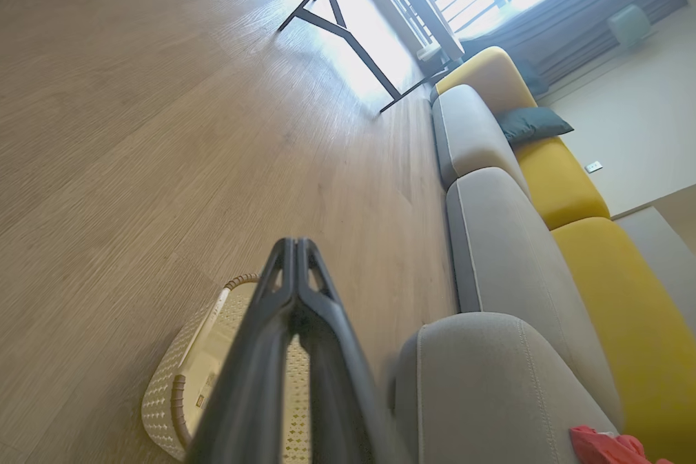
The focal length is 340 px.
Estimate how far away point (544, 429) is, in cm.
51.6
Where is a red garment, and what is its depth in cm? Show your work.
Position in the image: (603, 444)
Opposite edges: (572, 444), (641, 444)
Size in pixels = 641 − 572 = 69 px
Real size ≈ 10.2 cm
Depth = focal length × real size / size in pixels = 340 × 10.2 / 69 = 50.3 cm
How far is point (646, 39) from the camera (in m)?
2.65
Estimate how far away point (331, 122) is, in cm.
125.5
